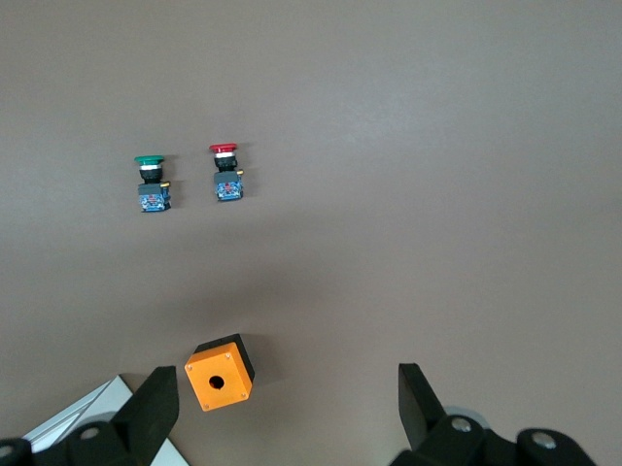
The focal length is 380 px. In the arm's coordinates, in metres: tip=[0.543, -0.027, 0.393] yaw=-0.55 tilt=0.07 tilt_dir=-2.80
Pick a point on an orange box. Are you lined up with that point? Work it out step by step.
Orange box: pixel (221, 371)
Spot straight below the gripper: (314, 229)
Offset right in the picture: about -0.134 m
Offset up in the picture: about -0.194 m
Picture right, in the arm's axes = (cos(yaw), sin(yaw)) = (cos(-0.55), sin(-0.55)) = (0.853, -0.523)
Picture up, in the arm's axes = (-sin(yaw), cos(yaw)) = (0.523, 0.853)
Move = offset right * picture right + offset up * picture up = -0.134 * (0.853, -0.523) + (-0.194) * (0.523, 0.853) = (-0.216, -0.095) m
New position = tip + move = (0.543, -0.027) + (-0.216, -0.095) = (0.327, -0.122) m
Length of the move = sqrt((-0.216)^2 + (-0.095)^2) = 0.236 m
Lined up (within 0.02 m)? 0.236 >= 0.02, so no
